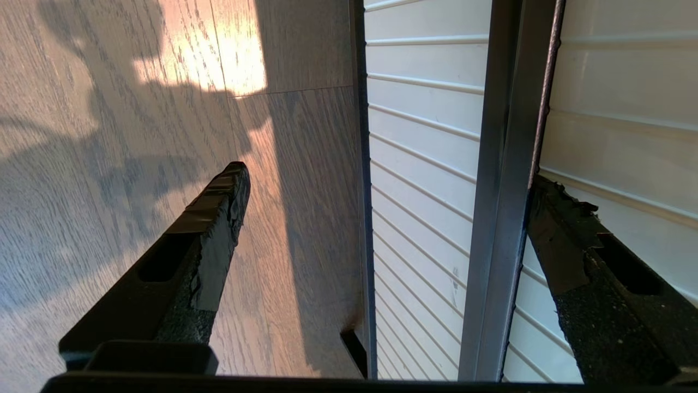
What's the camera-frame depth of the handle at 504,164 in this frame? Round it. 13 centimeters
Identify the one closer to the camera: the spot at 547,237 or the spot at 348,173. the spot at 547,237
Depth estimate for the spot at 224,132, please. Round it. 34 centimeters
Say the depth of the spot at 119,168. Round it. 31 centimeters
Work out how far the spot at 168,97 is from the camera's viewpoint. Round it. 31 centimeters
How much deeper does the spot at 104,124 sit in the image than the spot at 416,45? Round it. 11 centimeters
